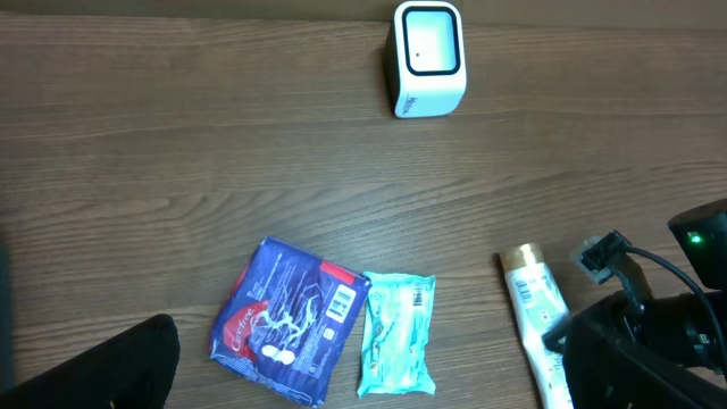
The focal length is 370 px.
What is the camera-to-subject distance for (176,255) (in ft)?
1.31

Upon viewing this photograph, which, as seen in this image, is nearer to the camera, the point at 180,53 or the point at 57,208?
the point at 57,208

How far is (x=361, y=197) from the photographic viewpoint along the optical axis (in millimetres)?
458

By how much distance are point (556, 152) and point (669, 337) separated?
0.29m

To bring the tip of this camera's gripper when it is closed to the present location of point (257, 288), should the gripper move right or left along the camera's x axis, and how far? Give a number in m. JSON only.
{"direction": "left", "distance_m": 0.102}

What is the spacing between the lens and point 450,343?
42.3 cm

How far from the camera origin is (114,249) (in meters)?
0.39

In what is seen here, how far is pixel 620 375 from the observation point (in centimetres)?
6.8

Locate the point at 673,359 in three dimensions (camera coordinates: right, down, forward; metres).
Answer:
(0.265, 0.133, 0.315)

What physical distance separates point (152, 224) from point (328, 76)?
28.6 centimetres

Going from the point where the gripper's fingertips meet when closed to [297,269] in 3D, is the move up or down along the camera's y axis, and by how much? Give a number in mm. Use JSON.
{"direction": "down", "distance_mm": 29}

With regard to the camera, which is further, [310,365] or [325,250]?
[325,250]

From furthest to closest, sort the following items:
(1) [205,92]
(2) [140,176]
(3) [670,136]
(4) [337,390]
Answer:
(3) [670,136] > (1) [205,92] > (2) [140,176] > (4) [337,390]

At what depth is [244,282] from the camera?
353mm

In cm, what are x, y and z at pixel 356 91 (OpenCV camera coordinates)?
(-1.3, -15.5, 50.1)

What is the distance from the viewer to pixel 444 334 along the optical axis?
425mm

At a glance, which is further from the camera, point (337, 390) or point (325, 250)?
point (325, 250)

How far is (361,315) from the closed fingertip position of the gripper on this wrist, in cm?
33.0

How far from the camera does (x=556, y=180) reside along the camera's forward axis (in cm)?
51.8

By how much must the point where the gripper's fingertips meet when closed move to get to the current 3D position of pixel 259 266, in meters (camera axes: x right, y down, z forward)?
(-0.102, 0.025, 0.262)

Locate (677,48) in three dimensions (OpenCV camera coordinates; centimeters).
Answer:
(55.3, -27.9, 64.7)

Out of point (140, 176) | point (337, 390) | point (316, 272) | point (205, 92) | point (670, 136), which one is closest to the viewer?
point (316, 272)

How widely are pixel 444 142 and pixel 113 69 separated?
0.43 metres

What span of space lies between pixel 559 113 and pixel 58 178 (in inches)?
25.94

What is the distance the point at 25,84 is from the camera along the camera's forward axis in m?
0.42

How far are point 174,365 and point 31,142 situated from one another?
0.46 meters

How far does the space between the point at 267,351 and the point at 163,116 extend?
308mm
